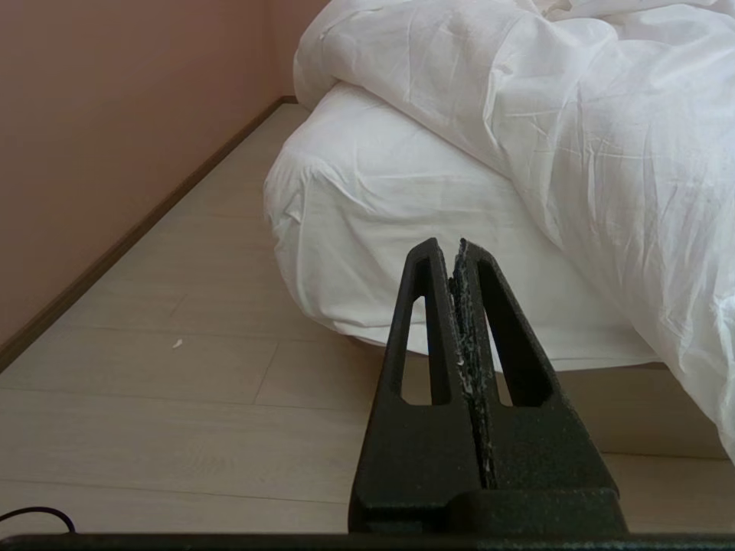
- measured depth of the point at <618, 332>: 26 in
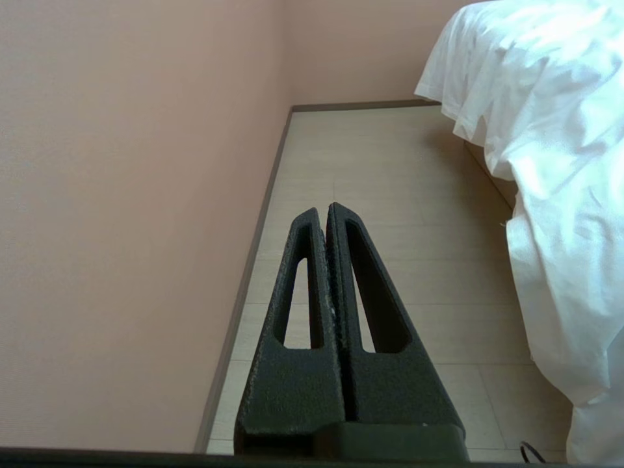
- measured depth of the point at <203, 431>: 32 in
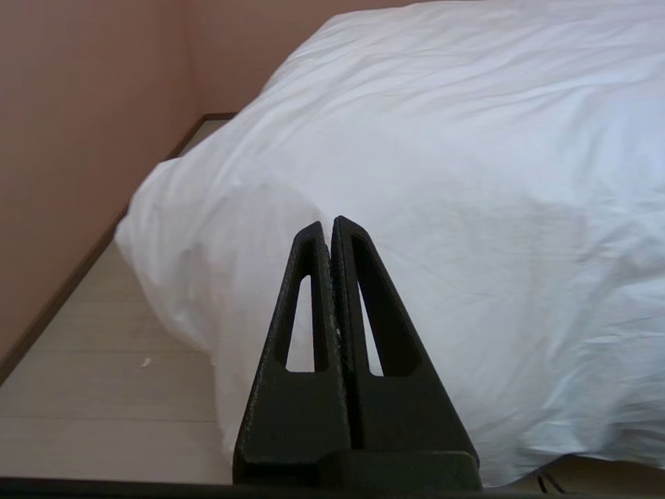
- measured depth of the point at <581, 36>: 39 in
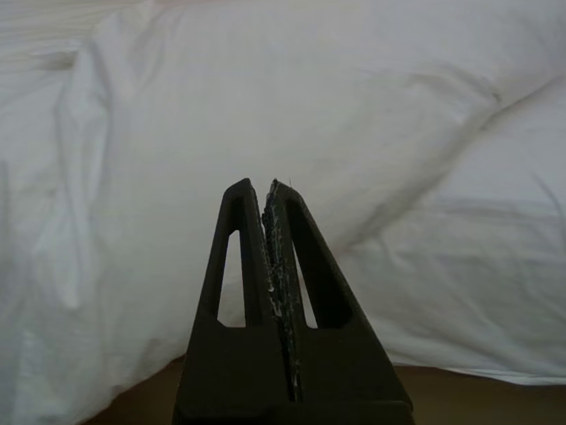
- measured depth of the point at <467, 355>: 22 in
